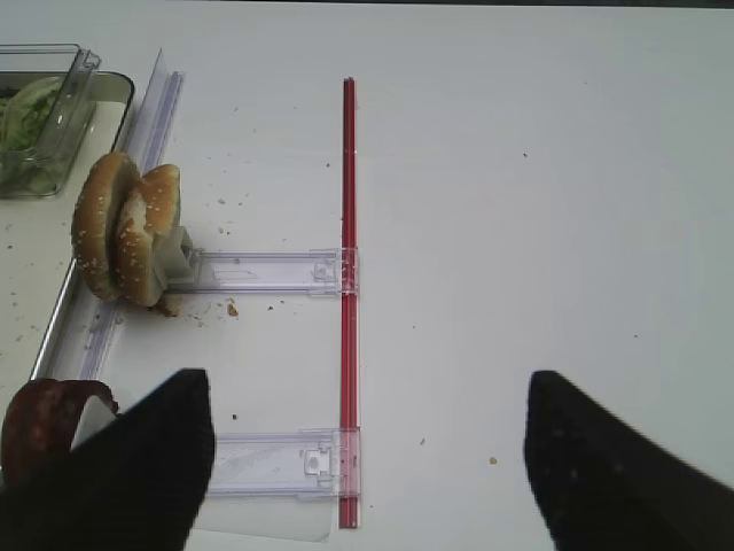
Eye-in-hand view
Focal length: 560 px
State the lateral offset of the meat patties located at 40,431 with respect to the gripper tips. In meters, please. Return JSON. Positive means right.
=> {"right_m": -0.158}
Wrist camera view: which way, up or down, to aim the gripper at the meat patties located at 40,431? Return JSON.
=> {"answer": "down"}
What's the approach-axis offset to the red strip located at 348,288 from the fingertips? In meters, please. Return JSON.
=> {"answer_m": 0.266}
With a tolerance of 0.04 metres, is the gripper pointed at the red strip located at 348,288? Return JSON.
=> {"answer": false}
How far does the bun halves located at 125,230 sit from the gripper fingertips? In meters, please. Return JSON.
=> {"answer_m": 0.258}
Looking down the gripper's axis, how far ahead of the tips is the meat patties located at 40,431? In meters, please. Return JSON.
=> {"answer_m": 0.125}
